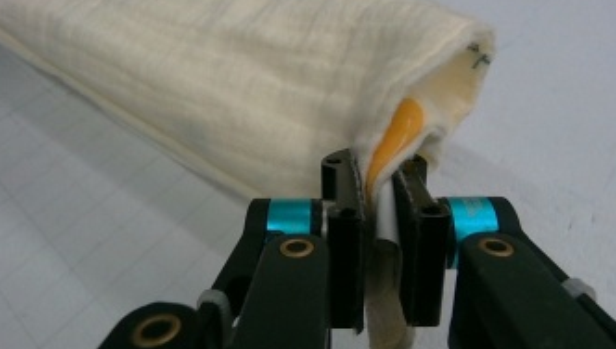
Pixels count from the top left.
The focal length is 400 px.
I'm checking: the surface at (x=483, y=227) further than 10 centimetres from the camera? no
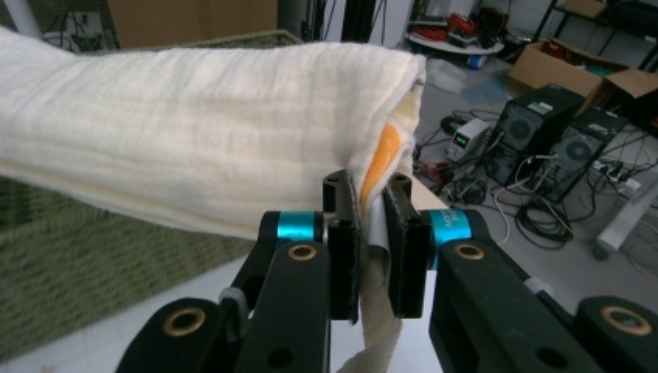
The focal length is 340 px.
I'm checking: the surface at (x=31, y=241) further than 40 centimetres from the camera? no
